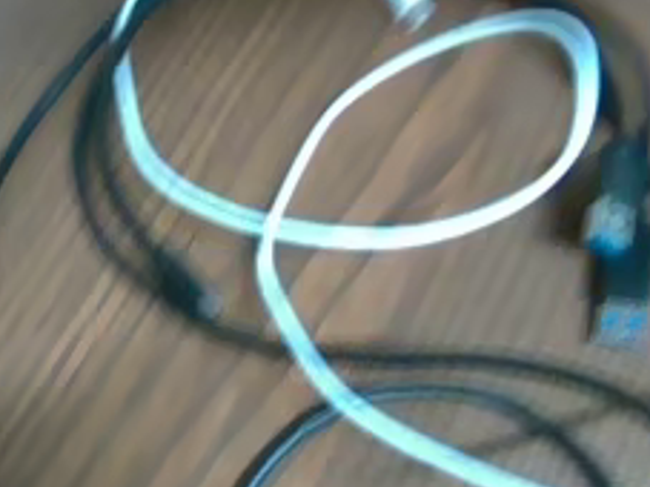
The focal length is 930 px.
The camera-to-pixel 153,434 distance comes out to 271 mm.
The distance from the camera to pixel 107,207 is 304 mm.
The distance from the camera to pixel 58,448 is 268 mm.
